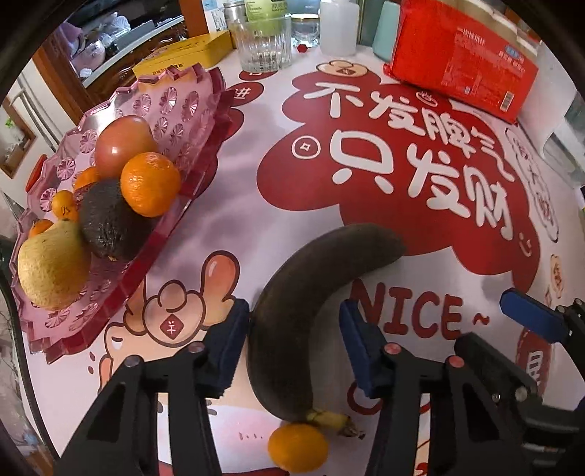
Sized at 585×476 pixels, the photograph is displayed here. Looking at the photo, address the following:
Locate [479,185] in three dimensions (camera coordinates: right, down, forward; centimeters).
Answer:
(19.4, -6.5, 16.3)

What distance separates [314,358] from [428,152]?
8.16 inches

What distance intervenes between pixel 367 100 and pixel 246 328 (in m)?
0.258

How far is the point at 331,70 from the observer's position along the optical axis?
0.238 metres

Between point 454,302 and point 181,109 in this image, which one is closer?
point 454,302

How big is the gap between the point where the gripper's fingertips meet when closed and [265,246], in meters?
0.043

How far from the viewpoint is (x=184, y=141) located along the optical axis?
0.523ft

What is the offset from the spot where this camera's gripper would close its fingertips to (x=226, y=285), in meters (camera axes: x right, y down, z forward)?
(-0.042, -0.011, 0.010)

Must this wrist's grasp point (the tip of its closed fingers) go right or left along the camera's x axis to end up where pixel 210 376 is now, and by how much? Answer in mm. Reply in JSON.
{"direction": "left", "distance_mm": 28}

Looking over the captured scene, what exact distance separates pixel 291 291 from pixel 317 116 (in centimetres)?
17.7

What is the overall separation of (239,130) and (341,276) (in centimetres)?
16.9

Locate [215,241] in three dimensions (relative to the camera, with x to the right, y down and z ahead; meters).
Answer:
(-0.053, -0.005, 0.152)

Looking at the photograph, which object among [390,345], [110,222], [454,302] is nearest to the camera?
[390,345]

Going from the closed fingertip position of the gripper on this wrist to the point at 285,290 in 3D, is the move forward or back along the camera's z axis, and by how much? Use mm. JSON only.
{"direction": "back", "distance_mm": 21}

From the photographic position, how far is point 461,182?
164 mm

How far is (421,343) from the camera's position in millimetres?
121

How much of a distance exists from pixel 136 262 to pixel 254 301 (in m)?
0.079

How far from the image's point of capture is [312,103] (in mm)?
205

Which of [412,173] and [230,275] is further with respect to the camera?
[412,173]

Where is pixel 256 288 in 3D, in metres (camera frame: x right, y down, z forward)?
(-0.021, 0.025, 0.140)

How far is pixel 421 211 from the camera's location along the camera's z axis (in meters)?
0.154

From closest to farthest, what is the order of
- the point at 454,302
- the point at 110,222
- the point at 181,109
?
1. the point at 110,222
2. the point at 454,302
3. the point at 181,109

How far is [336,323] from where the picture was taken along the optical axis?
130mm

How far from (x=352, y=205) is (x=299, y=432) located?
5.91 inches

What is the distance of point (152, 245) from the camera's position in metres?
0.078

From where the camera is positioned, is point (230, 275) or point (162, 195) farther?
point (230, 275)

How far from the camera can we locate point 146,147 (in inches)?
5.34
